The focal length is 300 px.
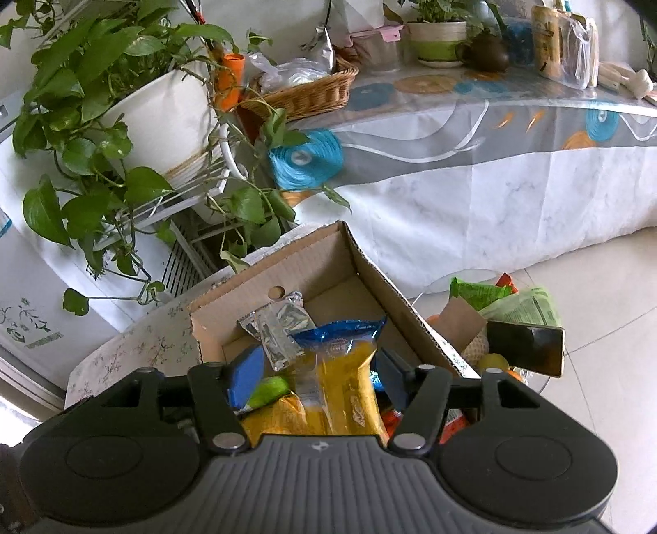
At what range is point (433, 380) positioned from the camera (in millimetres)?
82

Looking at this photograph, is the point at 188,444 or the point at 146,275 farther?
the point at 146,275

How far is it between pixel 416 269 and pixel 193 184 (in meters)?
0.427

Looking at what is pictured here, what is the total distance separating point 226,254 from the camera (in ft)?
1.267

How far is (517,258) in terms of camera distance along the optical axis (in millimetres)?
576

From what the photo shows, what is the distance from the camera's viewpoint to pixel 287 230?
1.472 ft

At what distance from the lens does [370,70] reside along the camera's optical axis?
523 millimetres

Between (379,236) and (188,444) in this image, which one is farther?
(379,236)

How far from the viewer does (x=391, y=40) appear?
1.403ft

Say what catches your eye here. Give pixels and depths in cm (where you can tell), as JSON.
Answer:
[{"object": "cardboard box", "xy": [288, 284], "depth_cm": 32.9}, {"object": "yellow snack bag", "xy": [349, 386]}]

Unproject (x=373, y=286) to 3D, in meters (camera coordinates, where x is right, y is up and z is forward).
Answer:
(0.058, -0.006, 0.324)

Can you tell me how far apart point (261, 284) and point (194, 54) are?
0.357 metres

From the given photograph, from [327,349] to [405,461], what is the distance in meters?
0.197

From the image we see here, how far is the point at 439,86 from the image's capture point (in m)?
0.407

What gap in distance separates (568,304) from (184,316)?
0.771 metres

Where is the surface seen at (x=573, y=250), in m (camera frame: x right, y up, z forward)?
(0.653, 0.078, 0.579)

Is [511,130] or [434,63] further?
[434,63]

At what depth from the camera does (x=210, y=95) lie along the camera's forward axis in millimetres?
348
